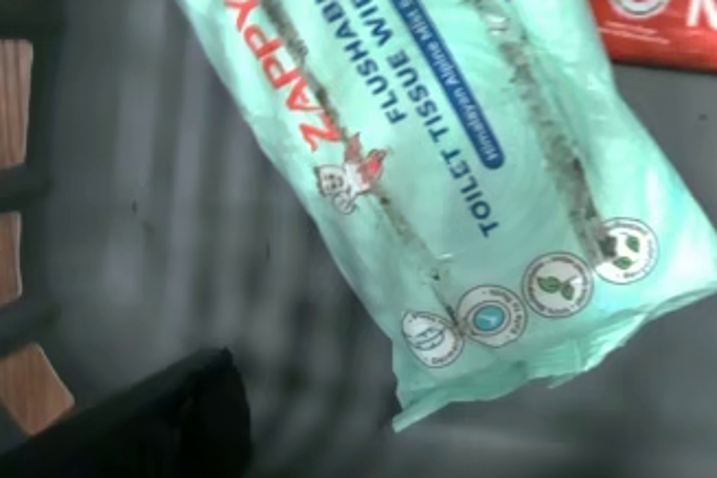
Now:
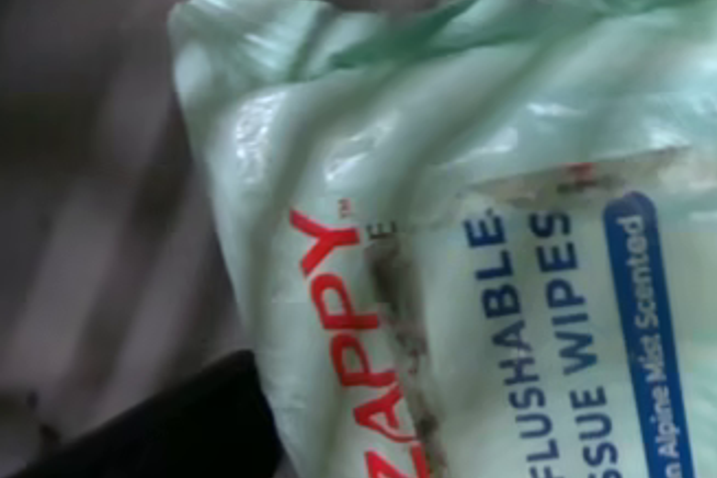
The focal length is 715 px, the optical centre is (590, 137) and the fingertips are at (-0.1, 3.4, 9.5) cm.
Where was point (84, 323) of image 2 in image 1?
[150, 149]
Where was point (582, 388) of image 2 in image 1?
[392, 53]
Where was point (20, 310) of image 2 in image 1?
[114, 156]
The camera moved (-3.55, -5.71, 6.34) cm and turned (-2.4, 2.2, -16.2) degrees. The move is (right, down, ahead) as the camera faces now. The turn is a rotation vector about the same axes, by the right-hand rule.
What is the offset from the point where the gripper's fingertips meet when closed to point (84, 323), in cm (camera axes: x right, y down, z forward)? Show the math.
In image 1: (150, 149)
Lens distortion: small
With the camera's turn undone = (150, 149) rotated by (2.4, -2.2, 16.2) degrees = (129, -11)
Disparity in y = -11 - 323 = -334 px
Pixels from centre = -11 - 137 = -148 px
Depth = (focal length × move down - pixels from centre × move ahead) / disparity = (715 × (-5.71) - (-148) × 6.34) / (-334) = (-4082.65 - (-938.32)) / (-334) = -3144.33 / (-334) = 9.4 cm
Right of the camera = (x - centre x) × depth / focal length = (84 - 590) × 9.4 / 715 = -6.7 cm
Down from the camera = (y - centre y) × depth / focal length = (323 - 137) × 9.4 / 715 = 2.4 cm
From the fingertips = (right, down, depth) - fingertips = (-6.7, 2.4, 9.4) - (-0.1, 3.4, 9.5) = (-6.6, -1.0, -0.1) cm
If I closed now, would that point be between the fingertips? no
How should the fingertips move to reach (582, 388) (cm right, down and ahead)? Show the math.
In image 1: (392, 53)
Lens distortion: small
With the camera's turn undone = (392, 53) rotated by (2.4, -2.2, 16.2) degrees = (397, -35)
Disparity in y = -35 - 388 = -423 px
Pixels from centre = -35 - 137 = -172 px
Depth = (focal length × move down - pixels from centre × move ahead) / disparity = (715 × (-5.71) - (-172) × 6.34) / (-423) = (-4082.65 - (-1090.48)) / (-423) = -2992.17 / (-423) = 7.1 cm
Right of the camera = (x - centre x) × depth / focal length = (582 - 590) × 7.1 / 715 = -0.1 cm
Down from the camera = (y - centre y) × depth / focal length = (388 - 137) × 7.1 / 715 = 2.5 cm
From the fingertips = (right, down, depth) - fingertips = (-0.1, 2.5, 7.1) - (-0.1, 3.4, 9.5) = (0.0, -0.9, -2.4) cm
If I closed now, would that point be between the fingertips? no
